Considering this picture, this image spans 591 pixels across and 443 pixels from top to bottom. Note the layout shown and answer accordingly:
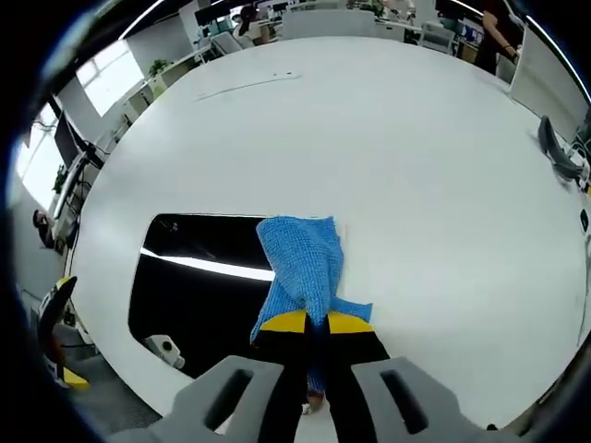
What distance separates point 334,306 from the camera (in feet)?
0.381

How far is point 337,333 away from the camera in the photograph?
0.265 ft

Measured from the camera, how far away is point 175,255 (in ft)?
0.542

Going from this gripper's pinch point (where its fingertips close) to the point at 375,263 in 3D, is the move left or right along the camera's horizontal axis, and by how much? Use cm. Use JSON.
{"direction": "right", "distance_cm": 4.3}

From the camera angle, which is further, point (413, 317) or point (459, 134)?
point (459, 134)

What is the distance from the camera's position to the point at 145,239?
0.182m

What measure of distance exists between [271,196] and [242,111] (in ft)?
0.639

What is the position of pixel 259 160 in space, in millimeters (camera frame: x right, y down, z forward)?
(-52, -73, 206)

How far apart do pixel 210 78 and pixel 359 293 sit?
2.171ft

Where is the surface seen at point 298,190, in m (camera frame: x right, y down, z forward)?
(-0.007, -0.032, 0.181)

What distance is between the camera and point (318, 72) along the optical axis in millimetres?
307

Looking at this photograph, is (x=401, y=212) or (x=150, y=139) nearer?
(x=401, y=212)

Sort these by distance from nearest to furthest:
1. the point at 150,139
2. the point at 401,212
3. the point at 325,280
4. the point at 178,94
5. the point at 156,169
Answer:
the point at 325,280
the point at 401,212
the point at 156,169
the point at 150,139
the point at 178,94

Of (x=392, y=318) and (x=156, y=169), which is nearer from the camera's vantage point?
(x=392, y=318)

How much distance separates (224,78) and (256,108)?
274mm

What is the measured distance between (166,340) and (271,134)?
0.866ft

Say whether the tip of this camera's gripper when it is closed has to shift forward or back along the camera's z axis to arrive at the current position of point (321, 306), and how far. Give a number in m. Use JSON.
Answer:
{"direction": "back", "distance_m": 0.027}

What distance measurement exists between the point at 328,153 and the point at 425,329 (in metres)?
0.191

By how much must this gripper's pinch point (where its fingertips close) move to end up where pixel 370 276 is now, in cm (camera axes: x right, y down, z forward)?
(3.8, -1.6, 1.2)

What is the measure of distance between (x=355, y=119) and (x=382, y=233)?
15.8cm

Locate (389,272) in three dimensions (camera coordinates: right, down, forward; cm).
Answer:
(6.5, 3.7, 13.9)

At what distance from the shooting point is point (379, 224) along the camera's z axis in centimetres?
15.6

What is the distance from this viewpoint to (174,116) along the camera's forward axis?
1.087 feet

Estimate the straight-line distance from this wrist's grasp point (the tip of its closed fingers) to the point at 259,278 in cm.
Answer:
5.3

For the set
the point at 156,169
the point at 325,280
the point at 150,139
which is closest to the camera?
the point at 325,280

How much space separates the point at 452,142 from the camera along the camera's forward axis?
0.624 feet

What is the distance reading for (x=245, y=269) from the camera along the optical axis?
15.0 cm
